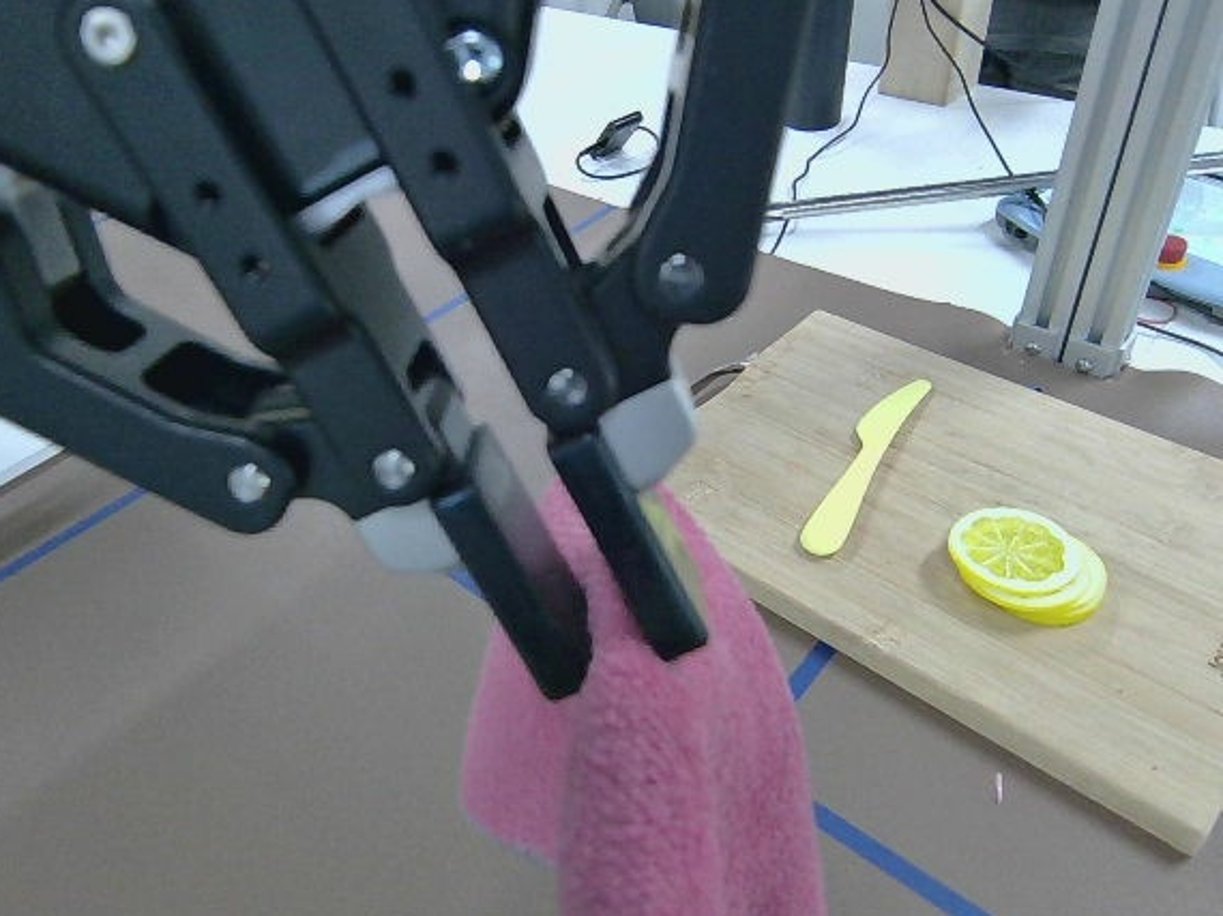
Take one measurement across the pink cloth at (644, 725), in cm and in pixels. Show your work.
Physical size: about 6.6 cm
Endpoints: (470, 725), (797, 725)
Size in pixels = 797 - 470 = 327 px
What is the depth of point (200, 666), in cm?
52.2
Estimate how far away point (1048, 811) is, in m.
0.42
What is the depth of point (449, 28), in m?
0.11
